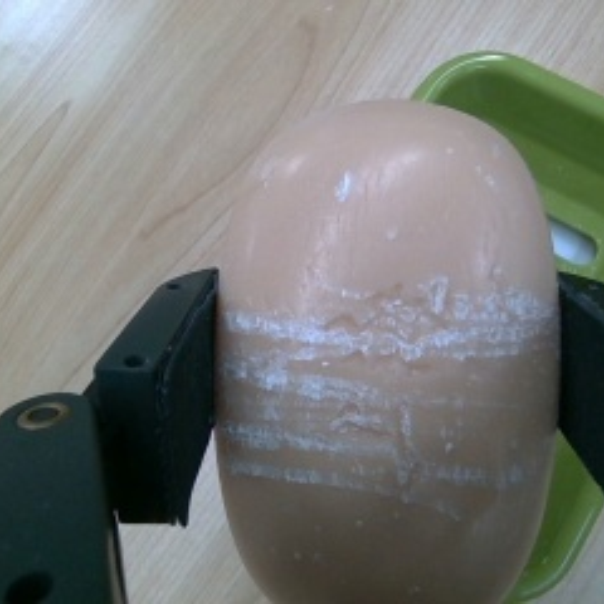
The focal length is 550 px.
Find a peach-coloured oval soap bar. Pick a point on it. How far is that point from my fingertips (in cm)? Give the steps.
Where the fingertips would meet: at (371, 338), depth ≈ 11.4 cm
Peach-coloured oval soap bar: at (388, 328), depth ≈ 7.2 cm
Ahead = object depth - fingertip depth = 7.2 - 11.4 = -4.2 cm
Right of the fingertips ≈ -0.1 cm
Down from the fingertips ≈ -0.4 cm
Total distance = sqrt(ahead^2 + right^2 + down^2) = sqrt((-4.2)^2 + (-0.1)^2 + (-0.4)^2) = 4.2 cm
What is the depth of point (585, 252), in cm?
16.6
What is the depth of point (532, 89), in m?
0.150
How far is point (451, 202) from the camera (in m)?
0.074
